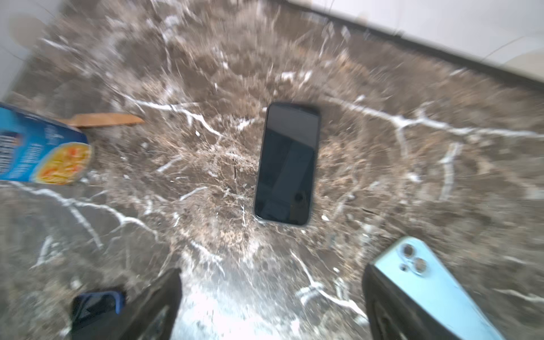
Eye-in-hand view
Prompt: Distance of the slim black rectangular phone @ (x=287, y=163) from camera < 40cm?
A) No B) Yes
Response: B)

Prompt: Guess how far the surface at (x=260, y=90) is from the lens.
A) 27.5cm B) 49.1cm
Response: A)

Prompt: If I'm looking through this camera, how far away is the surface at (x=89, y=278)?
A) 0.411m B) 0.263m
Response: B)

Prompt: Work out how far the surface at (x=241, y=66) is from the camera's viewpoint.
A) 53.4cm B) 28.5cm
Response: B)

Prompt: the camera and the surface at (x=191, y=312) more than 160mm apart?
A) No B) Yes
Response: B)

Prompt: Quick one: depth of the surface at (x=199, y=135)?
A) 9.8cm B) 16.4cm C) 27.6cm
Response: C)

